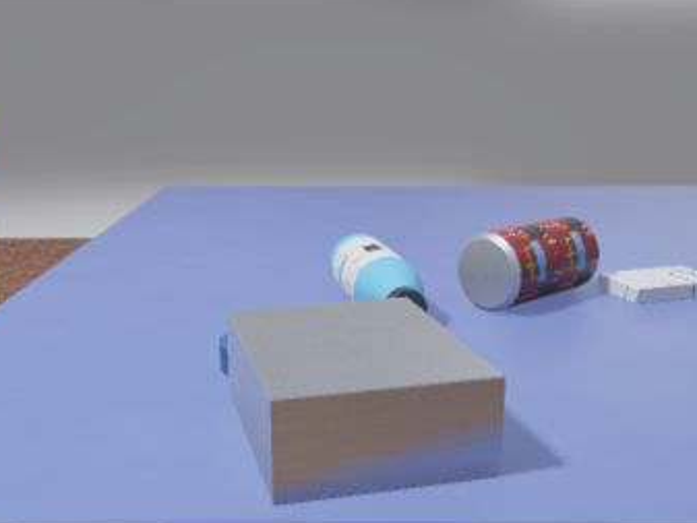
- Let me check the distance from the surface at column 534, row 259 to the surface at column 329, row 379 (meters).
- 0.338 m
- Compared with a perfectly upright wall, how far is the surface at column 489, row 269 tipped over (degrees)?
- 0 degrees
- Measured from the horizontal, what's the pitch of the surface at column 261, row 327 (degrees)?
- 0 degrees
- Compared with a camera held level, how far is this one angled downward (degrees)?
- 13 degrees
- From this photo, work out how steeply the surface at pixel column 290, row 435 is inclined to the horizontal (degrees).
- 90 degrees
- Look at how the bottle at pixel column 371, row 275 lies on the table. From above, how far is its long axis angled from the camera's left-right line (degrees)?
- 77 degrees
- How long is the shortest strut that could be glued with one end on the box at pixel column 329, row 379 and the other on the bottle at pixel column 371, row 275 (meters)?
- 0.064 m
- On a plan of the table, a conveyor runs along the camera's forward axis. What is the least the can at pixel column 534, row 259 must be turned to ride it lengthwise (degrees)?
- 48 degrees
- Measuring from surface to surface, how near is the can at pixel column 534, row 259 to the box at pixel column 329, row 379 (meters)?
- 0.161 m
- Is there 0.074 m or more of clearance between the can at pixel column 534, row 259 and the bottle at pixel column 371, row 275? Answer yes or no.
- no
